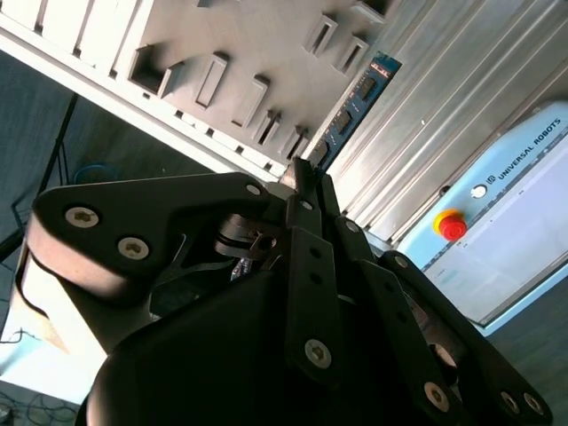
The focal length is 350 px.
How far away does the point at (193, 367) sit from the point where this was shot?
It's roughly 2.4 in from the lens.
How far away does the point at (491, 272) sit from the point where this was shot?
It's roughly 18.3 in from the lens.
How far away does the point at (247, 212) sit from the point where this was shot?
It's roughly 4.4 in from the lens.
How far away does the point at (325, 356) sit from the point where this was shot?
It's roughly 2.7 in from the lens.
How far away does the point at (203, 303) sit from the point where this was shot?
It's roughly 2.9 in from the lens.
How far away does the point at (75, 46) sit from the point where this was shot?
It's roughly 14.4 in from the lens.
